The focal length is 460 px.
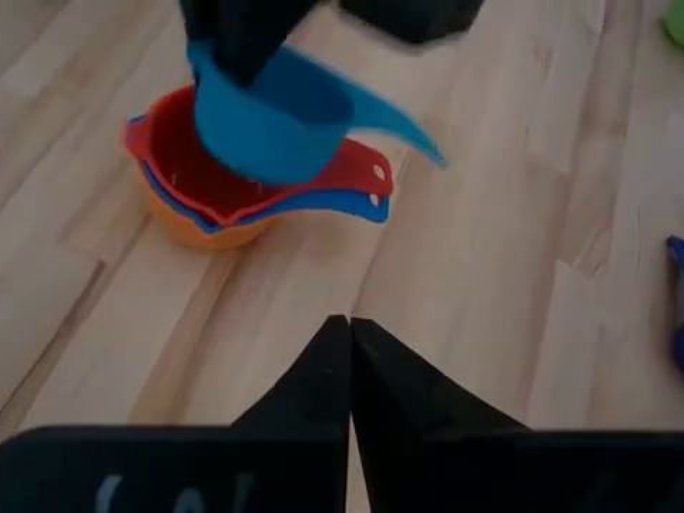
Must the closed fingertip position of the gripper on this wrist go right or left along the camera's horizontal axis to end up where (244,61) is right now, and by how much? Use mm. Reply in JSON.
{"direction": "left", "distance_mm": 42}

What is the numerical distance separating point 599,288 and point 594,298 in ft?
0.034

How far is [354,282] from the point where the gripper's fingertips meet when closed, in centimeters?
19.1

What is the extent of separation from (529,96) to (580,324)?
0.201 meters

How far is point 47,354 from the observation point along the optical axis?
0.745ft

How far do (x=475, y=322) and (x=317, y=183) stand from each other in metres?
0.156

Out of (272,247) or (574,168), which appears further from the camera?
(574,168)

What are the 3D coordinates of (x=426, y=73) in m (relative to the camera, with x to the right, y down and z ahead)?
(0.068, -0.149, 0.381)

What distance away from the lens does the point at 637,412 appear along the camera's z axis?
0.349 metres

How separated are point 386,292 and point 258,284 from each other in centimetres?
8.5

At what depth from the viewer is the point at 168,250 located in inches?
10.44

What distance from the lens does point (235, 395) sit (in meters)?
0.254

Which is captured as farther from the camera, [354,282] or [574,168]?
[574,168]

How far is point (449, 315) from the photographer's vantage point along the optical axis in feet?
1.042

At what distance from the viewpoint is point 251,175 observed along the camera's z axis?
0.199 metres

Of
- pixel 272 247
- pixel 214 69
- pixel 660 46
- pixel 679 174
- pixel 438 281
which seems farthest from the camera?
pixel 660 46

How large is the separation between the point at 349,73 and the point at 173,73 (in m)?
0.131

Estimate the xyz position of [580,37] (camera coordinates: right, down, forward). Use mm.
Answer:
(234, -215, 468)

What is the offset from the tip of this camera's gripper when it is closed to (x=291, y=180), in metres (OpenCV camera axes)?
(-0.026, -0.054, 0.094)

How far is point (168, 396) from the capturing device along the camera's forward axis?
0.241 metres

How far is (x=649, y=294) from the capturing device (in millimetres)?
391

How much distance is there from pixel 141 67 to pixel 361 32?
0.569 feet

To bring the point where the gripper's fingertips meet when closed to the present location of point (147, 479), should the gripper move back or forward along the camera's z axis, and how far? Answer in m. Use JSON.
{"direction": "back", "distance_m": 0.075}

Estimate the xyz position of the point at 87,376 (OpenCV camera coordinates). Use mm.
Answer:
(-133, 63, 230)

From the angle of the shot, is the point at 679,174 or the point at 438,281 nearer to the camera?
the point at 438,281

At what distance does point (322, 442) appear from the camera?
1.36 inches

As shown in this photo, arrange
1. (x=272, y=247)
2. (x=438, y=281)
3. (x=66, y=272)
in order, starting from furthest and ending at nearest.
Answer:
(x=438, y=281), (x=272, y=247), (x=66, y=272)
